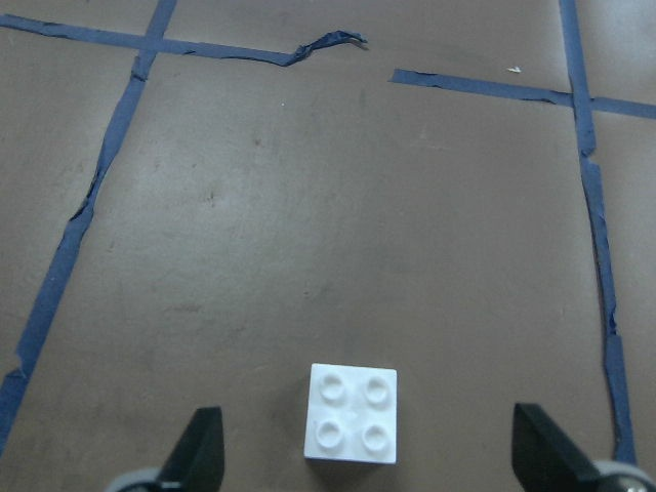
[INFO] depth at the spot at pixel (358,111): 25 cm
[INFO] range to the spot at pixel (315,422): 17 cm
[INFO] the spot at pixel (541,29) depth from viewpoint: 28 cm
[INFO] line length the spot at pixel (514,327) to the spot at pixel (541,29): 19 cm
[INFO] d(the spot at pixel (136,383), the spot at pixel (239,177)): 10 cm
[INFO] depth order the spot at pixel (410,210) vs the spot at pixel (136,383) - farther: the spot at pixel (410,210)
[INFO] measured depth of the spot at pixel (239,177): 23 cm
